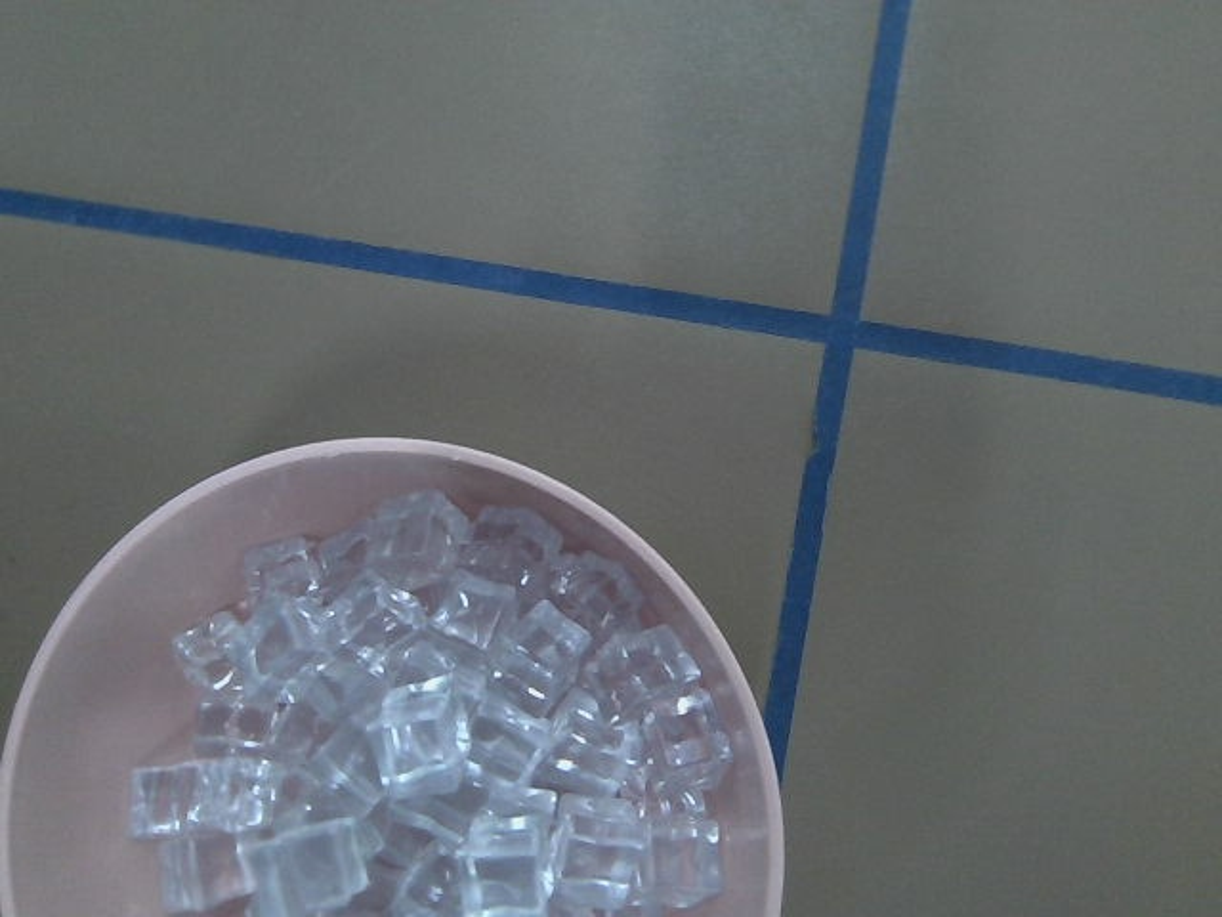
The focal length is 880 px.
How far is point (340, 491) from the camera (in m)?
0.259
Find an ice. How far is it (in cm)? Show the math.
Pixel: (541, 648)
Edges: (507, 697), (569, 619)
Span in the image = √((569 - 507)² + (697 - 619)²) = 100 px
Real span ≈ 2.9 cm
Distance from the camera = focal length · real span / span in the image = 880 · 2.9 / 100 = 25.5 cm
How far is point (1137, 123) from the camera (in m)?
0.310
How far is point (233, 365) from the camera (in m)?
0.329
